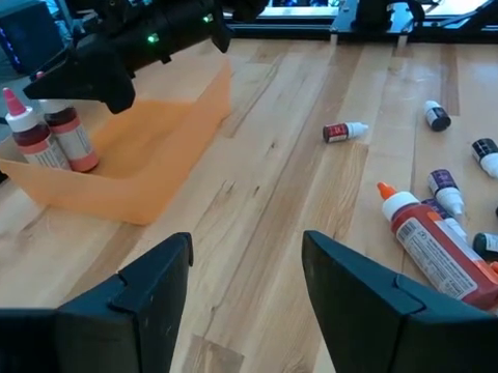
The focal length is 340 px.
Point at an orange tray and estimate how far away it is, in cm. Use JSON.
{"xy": [150, 140], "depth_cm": 43.7}
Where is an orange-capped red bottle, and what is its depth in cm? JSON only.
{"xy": [462, 278], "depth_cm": 21.3}
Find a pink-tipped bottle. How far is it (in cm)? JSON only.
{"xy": [35, 141], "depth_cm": 33.6}
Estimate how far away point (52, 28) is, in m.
2.977
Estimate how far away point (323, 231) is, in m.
0.293
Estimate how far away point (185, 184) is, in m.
0.364
